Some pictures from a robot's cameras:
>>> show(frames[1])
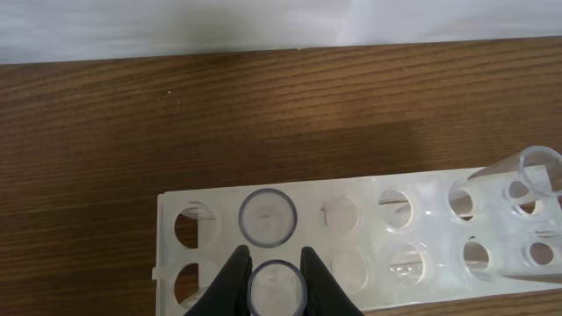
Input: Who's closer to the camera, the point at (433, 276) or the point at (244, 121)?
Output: the point at (433, 276)
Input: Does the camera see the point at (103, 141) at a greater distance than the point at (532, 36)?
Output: no
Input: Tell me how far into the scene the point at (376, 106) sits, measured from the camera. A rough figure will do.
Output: 24 cm
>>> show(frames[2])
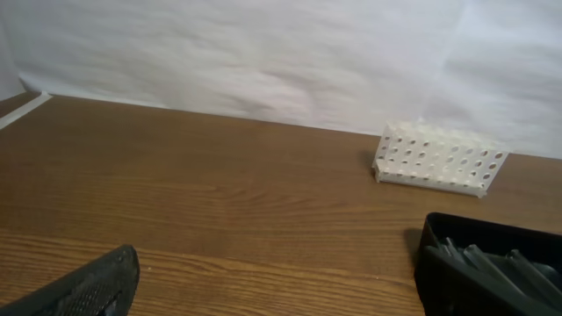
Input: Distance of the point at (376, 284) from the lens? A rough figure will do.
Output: 30 cm
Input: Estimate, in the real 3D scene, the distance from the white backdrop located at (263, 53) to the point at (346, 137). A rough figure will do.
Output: 25 cm
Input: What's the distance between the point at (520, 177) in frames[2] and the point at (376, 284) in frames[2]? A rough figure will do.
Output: 45 cm
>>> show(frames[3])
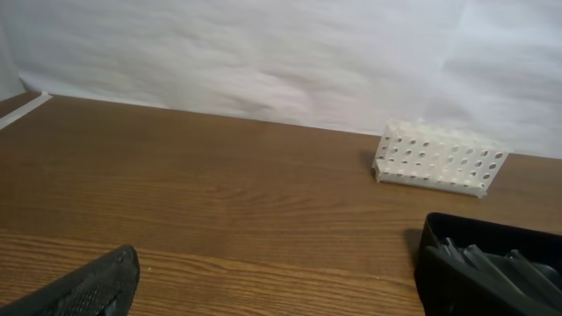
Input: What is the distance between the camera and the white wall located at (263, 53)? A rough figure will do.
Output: 58 cm
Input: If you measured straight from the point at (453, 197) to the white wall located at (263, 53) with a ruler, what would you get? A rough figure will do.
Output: 44 cm
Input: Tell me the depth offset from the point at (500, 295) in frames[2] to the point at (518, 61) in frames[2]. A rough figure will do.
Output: 48 cm
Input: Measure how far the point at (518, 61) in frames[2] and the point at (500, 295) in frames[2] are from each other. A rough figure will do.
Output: 68 cm
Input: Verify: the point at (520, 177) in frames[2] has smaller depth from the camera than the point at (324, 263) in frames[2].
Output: no
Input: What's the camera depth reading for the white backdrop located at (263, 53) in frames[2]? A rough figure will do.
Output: 58 cm
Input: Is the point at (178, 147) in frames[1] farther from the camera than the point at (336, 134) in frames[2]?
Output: no
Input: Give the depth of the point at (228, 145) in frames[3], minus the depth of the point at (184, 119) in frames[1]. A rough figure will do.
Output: 31 cm
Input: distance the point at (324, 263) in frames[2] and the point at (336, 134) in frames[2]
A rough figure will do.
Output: 36 cm
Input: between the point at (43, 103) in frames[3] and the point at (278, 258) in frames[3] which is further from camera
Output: the point at (43, 103) in frames[3]
